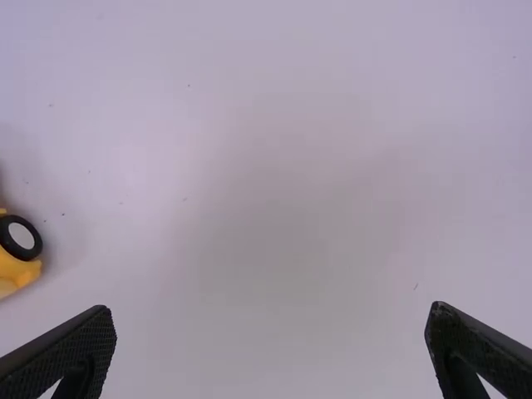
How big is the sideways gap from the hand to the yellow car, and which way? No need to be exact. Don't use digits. left thirteen centimetres
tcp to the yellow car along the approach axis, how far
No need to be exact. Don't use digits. seven centimetres
